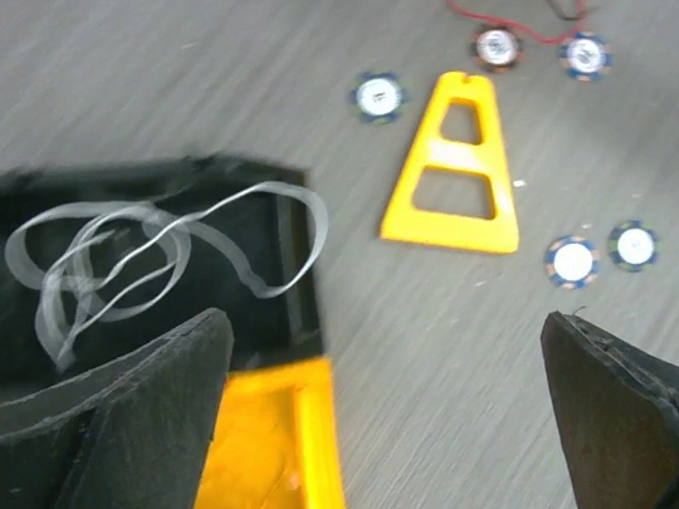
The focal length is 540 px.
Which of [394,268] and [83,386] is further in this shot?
[394,268]

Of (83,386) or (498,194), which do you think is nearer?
(83,386)

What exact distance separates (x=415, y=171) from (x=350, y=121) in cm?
6.1

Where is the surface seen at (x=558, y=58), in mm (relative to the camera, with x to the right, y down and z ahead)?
(170, -153, 404)

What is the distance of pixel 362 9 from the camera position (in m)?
0.398

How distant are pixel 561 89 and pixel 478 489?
1.003 ft

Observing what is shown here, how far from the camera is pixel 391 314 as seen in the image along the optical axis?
384 mm

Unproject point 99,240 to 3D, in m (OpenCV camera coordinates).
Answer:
(-0.151, -0.009, 0.366)

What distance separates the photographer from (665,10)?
0.413 meters

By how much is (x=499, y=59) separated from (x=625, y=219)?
157mm

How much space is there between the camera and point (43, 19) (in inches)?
15.19

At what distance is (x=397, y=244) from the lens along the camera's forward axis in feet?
1.272

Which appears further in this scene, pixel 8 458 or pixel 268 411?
pixel 268 411

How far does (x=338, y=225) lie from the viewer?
0.386 m

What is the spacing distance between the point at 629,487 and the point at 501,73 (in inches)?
14.38

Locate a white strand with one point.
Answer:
(23, 229)

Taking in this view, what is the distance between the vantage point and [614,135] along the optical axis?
403mm

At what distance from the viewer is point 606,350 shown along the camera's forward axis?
0.342 ft
